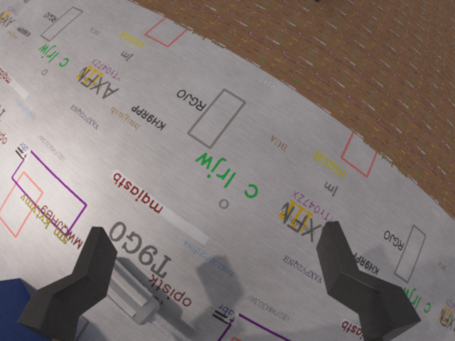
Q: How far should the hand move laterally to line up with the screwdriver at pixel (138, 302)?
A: 0.053 meters left
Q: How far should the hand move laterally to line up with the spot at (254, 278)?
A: 0.027 meters right
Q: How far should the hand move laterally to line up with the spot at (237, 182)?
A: 0.015 meters right
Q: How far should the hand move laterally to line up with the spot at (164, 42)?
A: 0.053 meters left
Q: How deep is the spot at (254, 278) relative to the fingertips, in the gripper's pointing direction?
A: 0.019 meters
